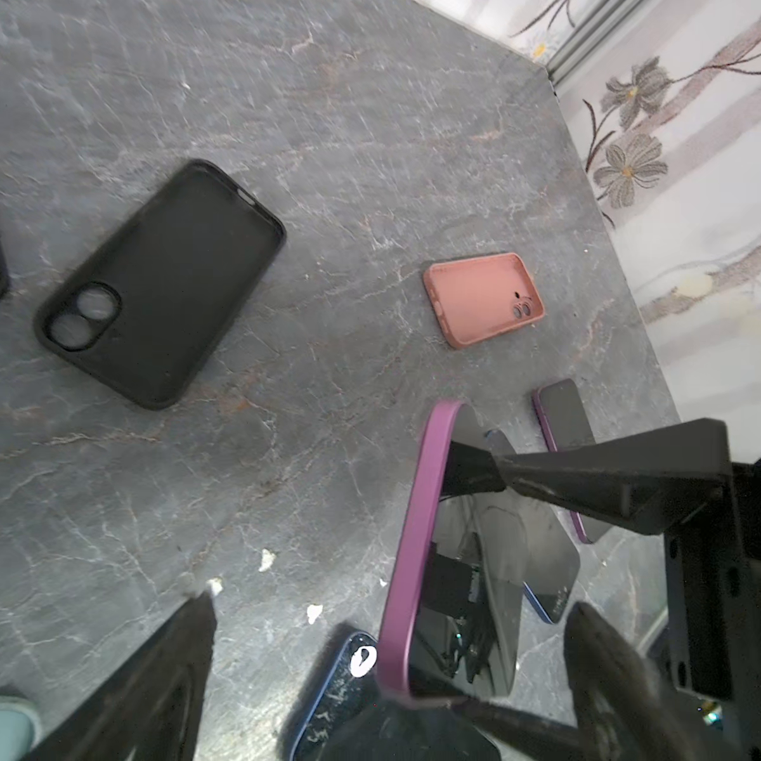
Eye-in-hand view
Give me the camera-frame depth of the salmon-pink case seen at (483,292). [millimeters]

422 millimeters

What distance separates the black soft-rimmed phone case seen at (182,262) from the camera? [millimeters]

260 millimeters

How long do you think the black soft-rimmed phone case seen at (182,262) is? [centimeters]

15.3 centimeters

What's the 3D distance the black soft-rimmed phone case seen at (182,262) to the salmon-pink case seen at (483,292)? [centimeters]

27.3 centimeters

